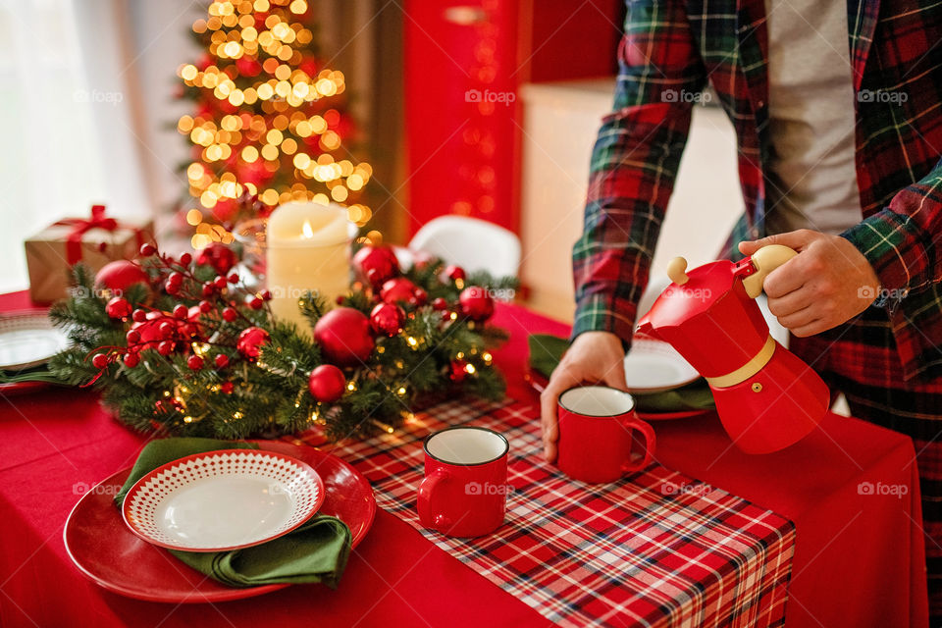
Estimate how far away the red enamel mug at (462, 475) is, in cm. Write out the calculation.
Edge pixels: (462, 426), (462, 538)
Actual span: about 11.1 cm
Span in pixels = 538 - 426 = 112 px
Focal length: about 790 px
Distance = focal length * actual span / span in pixels = 790 * 11.1 / 112 = 78.3 cm
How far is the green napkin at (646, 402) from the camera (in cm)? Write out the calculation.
Edge pixels: (529, 353), (715, 407)
Actual span: about 25.8 cm
Span in pixels = sqrt((715 - 529)^2 + (407 - 353)^2) = 194 px
Distance = focal length * actual span / span in pixels = 790 * 25.8 / 194 = 105.1 cm
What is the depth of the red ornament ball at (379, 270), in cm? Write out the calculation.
Edge pixels: (365, 246), (388, 281)
Actual span: about 6.6 cm
Span in pixels = sqrt((388 - 365)^2 + (281 - 246)^2) = 42 px
Distance = focal length * actual span / span in pixels = 790 * 6.6 / 42 = 124.1 cm
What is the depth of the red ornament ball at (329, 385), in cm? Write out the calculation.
Edge pixels: (326, 364), (326, 403)
Actual span: about 4.8 cm
Span in pixels = 403 - 364 = 39 px
Distance = focal length * actual span / span in pixels = 790 * 4.8 / 39 = 97.2 cm
